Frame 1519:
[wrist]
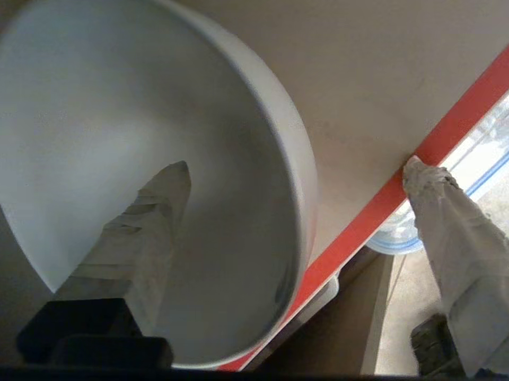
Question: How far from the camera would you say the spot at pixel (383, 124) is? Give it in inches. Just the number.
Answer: 4.5

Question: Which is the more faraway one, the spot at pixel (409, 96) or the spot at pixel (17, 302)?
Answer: spot at pixel (17, 302)

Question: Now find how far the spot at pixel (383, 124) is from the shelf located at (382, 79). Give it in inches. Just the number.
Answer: 0.6

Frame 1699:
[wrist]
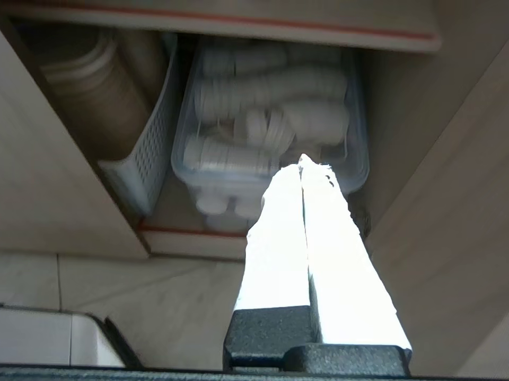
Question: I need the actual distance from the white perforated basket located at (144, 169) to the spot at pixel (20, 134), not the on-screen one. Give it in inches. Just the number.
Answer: 9.8

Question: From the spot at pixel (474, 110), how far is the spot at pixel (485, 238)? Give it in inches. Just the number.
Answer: 4.5

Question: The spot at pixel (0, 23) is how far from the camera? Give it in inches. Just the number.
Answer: 10.5

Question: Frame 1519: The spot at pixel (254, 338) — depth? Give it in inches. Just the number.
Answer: 3.7

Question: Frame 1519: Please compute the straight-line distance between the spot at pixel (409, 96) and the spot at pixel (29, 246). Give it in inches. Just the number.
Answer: 5.6

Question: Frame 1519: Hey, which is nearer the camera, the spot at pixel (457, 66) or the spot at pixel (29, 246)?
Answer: spot at pixel (457, 66)

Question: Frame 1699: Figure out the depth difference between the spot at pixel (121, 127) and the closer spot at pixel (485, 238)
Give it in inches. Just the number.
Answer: 11.6

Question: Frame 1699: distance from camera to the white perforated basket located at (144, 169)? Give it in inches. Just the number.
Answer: 24.1

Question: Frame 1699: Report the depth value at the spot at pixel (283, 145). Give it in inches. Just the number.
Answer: 22.6

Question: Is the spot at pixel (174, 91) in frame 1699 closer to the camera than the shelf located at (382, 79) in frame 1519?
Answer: no

